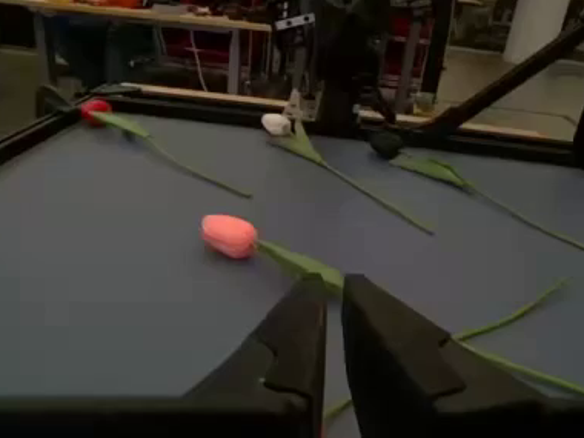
the surface at (443, 245) depth (meters): 0.47
viewer distance to the surface at (199, 14) (meters): 2.90
d(the surface at (2, 37), the surface at (443, 245)) (meters): 5.28
